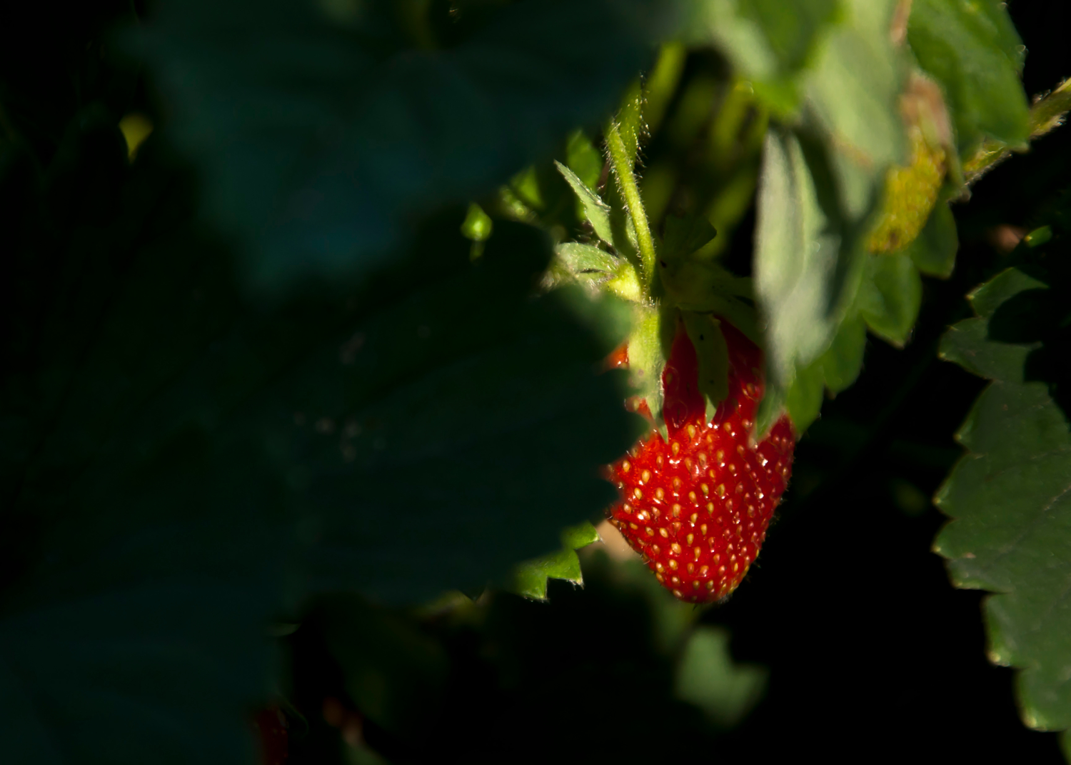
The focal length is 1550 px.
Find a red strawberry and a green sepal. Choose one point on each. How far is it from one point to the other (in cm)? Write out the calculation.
Red strawberry: at (704, 478), depth ≈ 20.0 cm
Green sepal: at (649, 356), depth ≈ 18.5 cm
Difference across the image ≈ 1.7 cm
Depth difference = 20.0 - 18.5 = 1.5 cm
Total distance = √(difference across the image² + depth difference²) = √(1.7² + 1.5²) = 2.3 cm
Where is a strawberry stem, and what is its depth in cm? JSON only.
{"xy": [632, 201], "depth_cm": 17.5}
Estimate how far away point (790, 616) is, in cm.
26.0
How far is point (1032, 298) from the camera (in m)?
0.207
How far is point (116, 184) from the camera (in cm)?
14.7
